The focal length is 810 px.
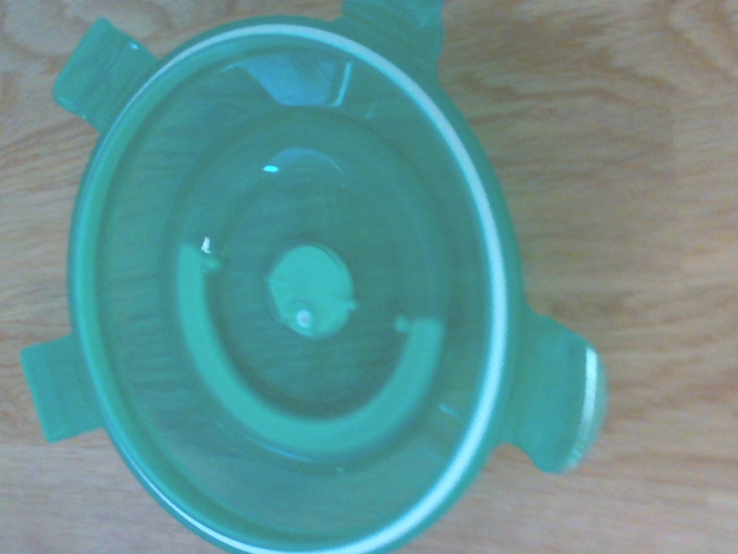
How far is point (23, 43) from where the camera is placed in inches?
13.04

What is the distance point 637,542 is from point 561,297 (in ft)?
0.228

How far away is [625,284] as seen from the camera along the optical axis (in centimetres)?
22.7

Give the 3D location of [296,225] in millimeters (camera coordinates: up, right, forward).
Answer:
(17, -24, 264)

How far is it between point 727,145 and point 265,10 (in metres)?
0.155

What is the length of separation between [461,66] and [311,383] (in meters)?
0.110

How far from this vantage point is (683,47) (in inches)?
8.70

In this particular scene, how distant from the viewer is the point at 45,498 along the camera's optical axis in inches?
13.02

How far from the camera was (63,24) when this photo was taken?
1.053 feet

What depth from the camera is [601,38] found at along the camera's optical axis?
23.1 centimetres

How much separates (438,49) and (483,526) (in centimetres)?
14.6

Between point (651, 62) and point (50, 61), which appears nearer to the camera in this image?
point (651, 62)

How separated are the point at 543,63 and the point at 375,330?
0.093 metres

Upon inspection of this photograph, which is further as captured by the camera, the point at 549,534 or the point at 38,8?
the point at 38,8

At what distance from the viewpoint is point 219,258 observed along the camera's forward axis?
0.276 m

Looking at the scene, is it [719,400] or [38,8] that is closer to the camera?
[719,400]

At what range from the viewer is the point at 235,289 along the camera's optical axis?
0.902 ft

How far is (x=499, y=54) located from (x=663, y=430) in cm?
11.7

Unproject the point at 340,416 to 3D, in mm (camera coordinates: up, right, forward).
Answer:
(-43, -9, 254)

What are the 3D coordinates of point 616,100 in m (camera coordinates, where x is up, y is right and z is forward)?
(0.049, 0.069, 0.229)

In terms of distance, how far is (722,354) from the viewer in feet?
0.710
